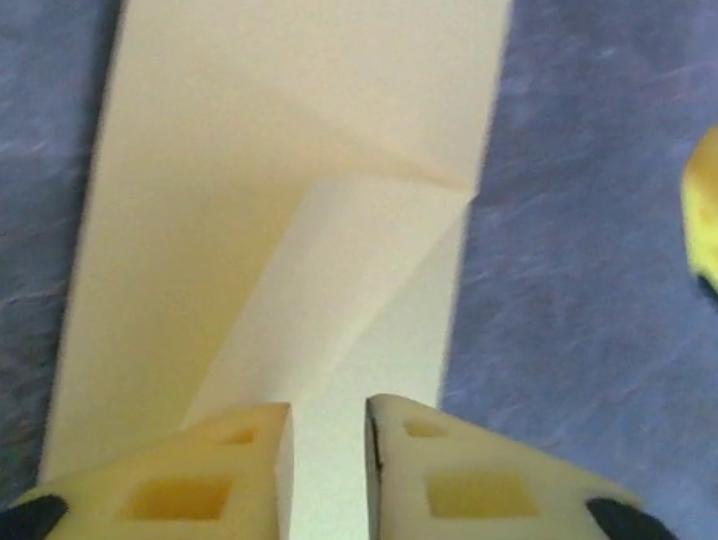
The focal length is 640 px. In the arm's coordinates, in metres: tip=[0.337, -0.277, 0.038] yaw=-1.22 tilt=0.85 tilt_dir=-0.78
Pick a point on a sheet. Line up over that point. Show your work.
Sheet: at (317, 47)
Spot straight below the gripper: (222, 379)
Gap right in the picture: about 0.024 m
Gap up in the picture: about 0.058 m
Picture right, in the arm's axes = (cos(yaw), sin(yaw)) = (cos(-1.22), sin(-1.22)) = (0.344, -0.939)
Picture up, in the arm's axes = (-sin(yaw), cos(yaw)) = (0.939, 0.344)
Move = gap right * picture right + gap up * picture up = 0.024 * (0.344, -0.939) + 0.058 * (0.939, 0.344) = (0.063, -0.003) m
Target = tip + move = (0.337, -0.277) + (0.063, -0.003) = (0.400, -0.280) m
Distance to move = sqrt(0.063^2 + (-0.003)^2) = 0.063 m
Already lined up (within 0.02 m)? 0.063 >= 0.02, so no
